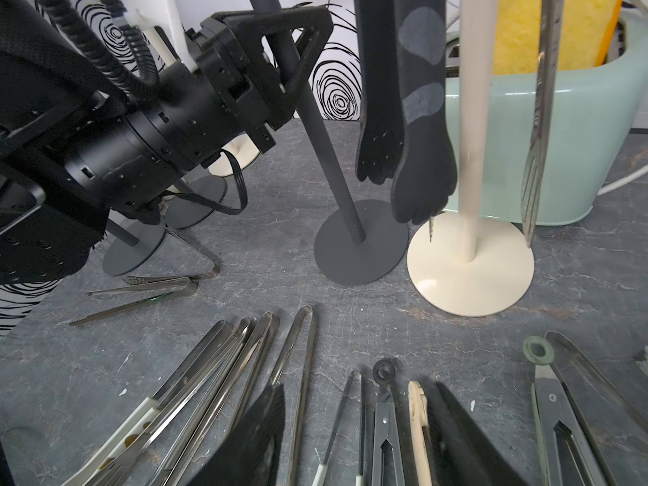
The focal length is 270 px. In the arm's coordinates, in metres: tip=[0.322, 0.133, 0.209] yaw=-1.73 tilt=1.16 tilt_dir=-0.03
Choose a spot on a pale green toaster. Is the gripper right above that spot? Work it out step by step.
Pale green toaster: at (584, 126)
Spot straight below the gripper: (413, 445)
Gap right in the image ~ 0.174 m
Gap up in the image ~ 0.189 m
Image right, in the arm's axes = (cos(yaw), sin(yaw)) = (cos(-1.73), sin(-1.73)) = (-0.159, -0.987)
Image up, in the arm's axes = (-sin(yaw), cos(yaw)) = (0.987, -0.159)
Move = gap right * image right + gap up * image up = 0.174 * (-0.159, -0.987) + 0.189 * (0.987, -0.159) = (0.159, -0.202) m
Goal = tip + move = (0.322, 0.133) + (0.159, -0.202) = (0.481, -0.069) m
Length of the move = sqrt(0.159**2 + (-0.202)**2) = 0.257 m
Lined up (within 0.02 m)? 0.257 >= 0.02, so no
